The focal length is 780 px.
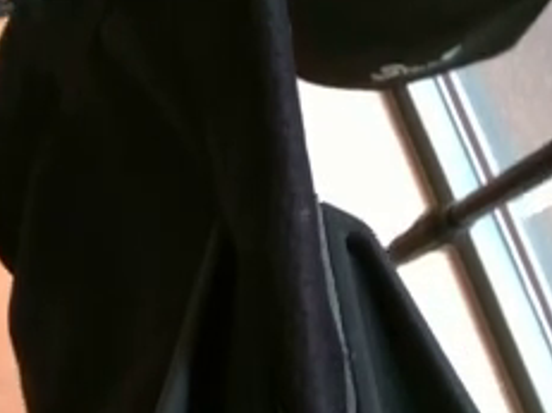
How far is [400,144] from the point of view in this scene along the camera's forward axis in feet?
4.873

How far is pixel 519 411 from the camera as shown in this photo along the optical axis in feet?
4.615

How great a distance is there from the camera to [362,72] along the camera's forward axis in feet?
2.585

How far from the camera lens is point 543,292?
1.451 m

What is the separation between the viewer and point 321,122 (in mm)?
1463

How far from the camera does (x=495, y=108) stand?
147.4 cm

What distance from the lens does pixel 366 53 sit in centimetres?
74.2

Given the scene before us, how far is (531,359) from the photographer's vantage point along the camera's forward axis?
140.5cm
